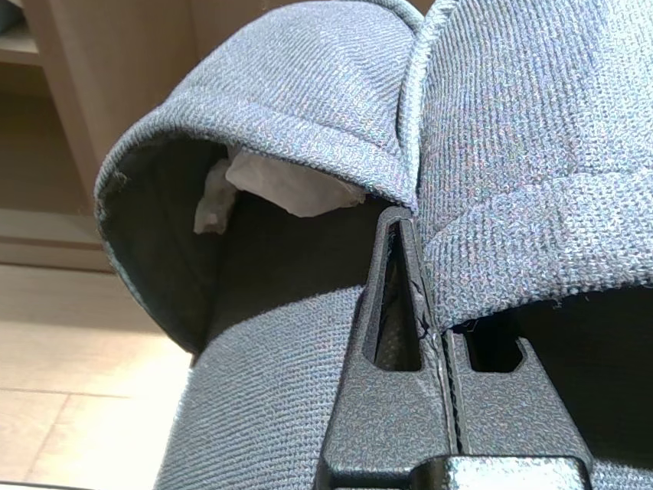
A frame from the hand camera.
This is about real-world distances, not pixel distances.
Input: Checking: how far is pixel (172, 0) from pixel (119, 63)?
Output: approx. 20.7 centimetres
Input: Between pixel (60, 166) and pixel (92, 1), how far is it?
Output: approx. 45.7 centimetres
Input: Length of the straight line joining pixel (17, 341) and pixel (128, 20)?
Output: approx. 56.6 centimetres
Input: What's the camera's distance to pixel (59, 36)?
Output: approx. 68.0 centimetres
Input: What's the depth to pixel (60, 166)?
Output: approx. 109.4 centimetres
